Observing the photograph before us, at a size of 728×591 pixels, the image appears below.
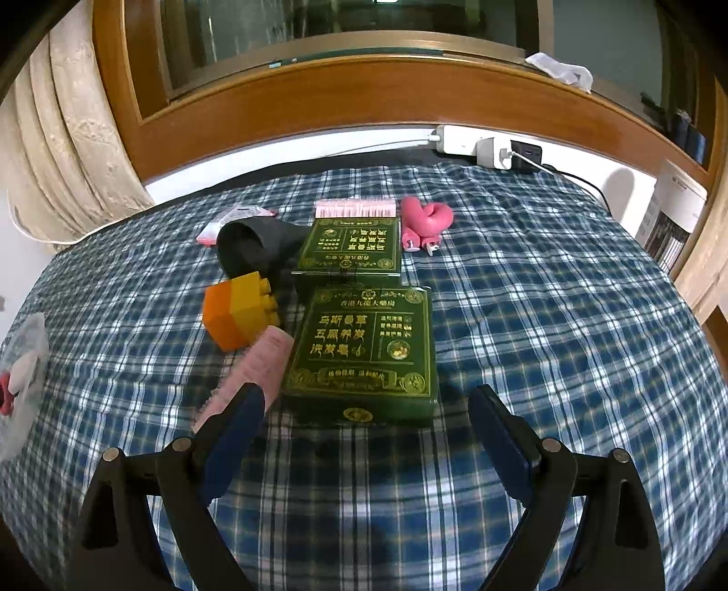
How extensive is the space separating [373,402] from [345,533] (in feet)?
0.210

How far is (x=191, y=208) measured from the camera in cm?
33.4

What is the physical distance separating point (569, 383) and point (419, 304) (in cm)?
10.4

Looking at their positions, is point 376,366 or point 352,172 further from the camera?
point 352,172

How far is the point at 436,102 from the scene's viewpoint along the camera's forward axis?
31.4 cm

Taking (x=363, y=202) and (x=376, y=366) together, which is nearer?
(x=376, y=366)

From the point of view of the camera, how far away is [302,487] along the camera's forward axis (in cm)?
10.9

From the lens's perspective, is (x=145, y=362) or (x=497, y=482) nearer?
(x=497, y=482)

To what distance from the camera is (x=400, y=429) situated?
0.414 ft

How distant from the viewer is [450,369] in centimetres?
14.5

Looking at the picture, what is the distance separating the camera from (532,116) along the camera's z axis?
1.016ft

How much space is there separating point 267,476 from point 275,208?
0.264 m

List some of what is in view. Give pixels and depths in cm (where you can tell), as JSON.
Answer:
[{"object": "pink spool", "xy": [260, 368], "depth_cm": 12.7}, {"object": "orange toy brick", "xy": [239, 309], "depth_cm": 14.7}, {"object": "black pouch", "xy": [255, 250], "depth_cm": 18.8}, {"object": "pink curled cable", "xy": [426, 221]}, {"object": "green box", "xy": [364, 350], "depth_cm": 11.9}]

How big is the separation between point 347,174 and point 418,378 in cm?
31.5

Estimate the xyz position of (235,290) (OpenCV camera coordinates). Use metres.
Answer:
(-0.079, -0.011, 0.157)

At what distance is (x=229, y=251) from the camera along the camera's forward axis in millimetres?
190

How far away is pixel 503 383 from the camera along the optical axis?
135 millimetres

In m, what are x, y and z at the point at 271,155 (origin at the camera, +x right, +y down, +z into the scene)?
(-0.143, -0.234, 0.367)
